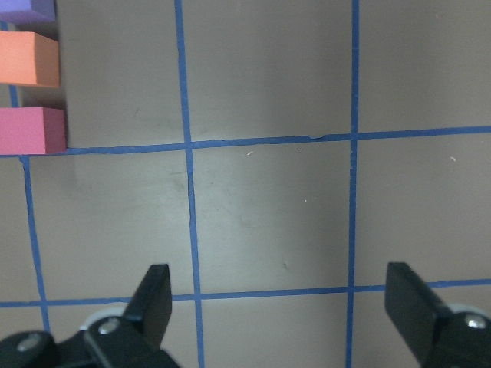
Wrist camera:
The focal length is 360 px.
how far ahead along the gripper direction is the orange block at pixel (29, 60)
Give it in inches. Answer: That'd be 11.9 inches.
Lateral offset, tool tip to the orange block at pixel (29, 60)? Give it in inches. Answer: Best guess: 11.4 inches left.
image from the wrist: is it up or down to get on the orange block at pixel (29, 60) Answer: Up, as the camera sees it.
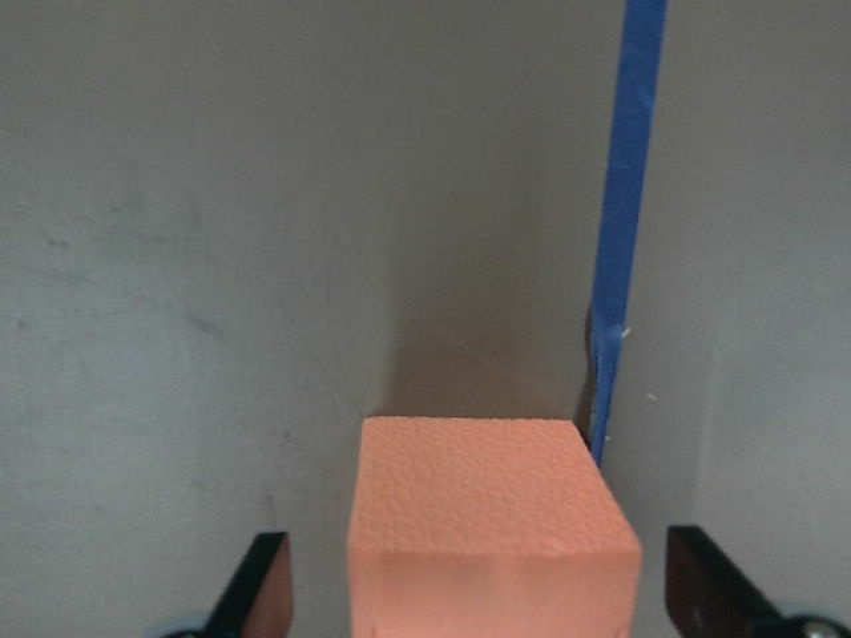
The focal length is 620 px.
image from the wrist: is it up or down to get on the orange block at pixel (488, 531) Answer: Up, as the camera sees it.
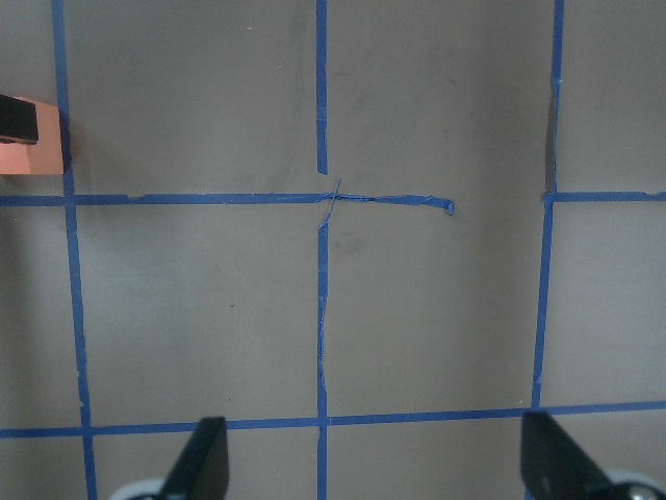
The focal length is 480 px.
image from the wrist: is it up or down to get on the orange block at pixel (40, 158) Answer: Up, as the camera sees it.
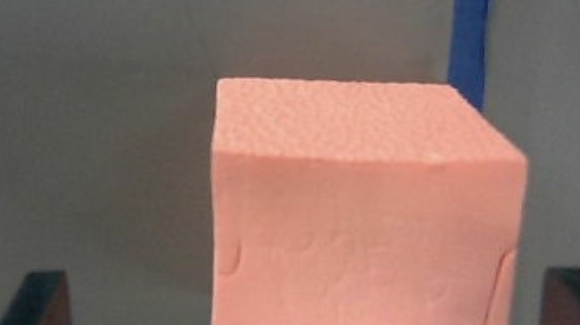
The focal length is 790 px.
image from the wrist: is it up or down to get on the orange block at pixel (369, 198) Answer: Up, as the camera sees it.
